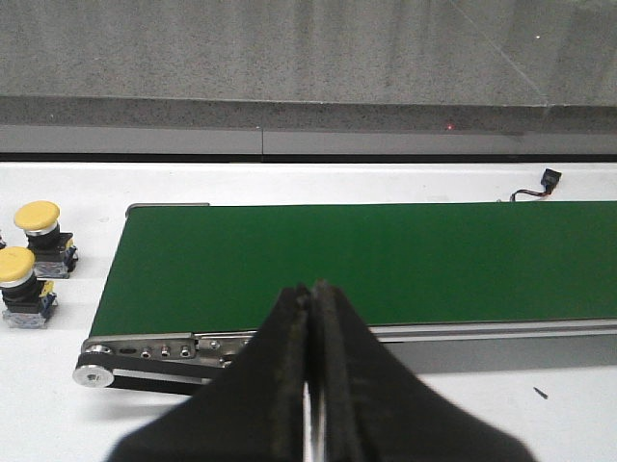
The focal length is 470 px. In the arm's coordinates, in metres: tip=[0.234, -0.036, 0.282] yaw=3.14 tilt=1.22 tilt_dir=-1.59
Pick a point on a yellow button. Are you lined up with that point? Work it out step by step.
Yellow button: pixel (37, 216)
Going straight down, the gripper lands: below the image
Gap right in the image: about -0.229 m
Gap up in the image: about 0.263 m
Image right, in the arm's axes = (cos(yaw), sin(yaw)) = (cos(3.14), sin(3.14)) = (-1.000, 0.002)
Image up, in the arm's axes = (-sin(yaw), cos(yaw)) = (-0.002, -1.000)
Move = gap right * image right + gap up * image up = -0.229 * (-1.000, 0.002) + 0.263 * (-0.002, -1.000) = (0.228, -0.263) m
Goal = tip + move = (0.234, -0.036) + (0.228, -0.263) = (0.462, -0.299) m
Distance to move = sqrt(0.228^2 + (-0.263)^2) = 0.348 m
Lined up (within 0.02 m)? 0.348 >= 0.02, so no
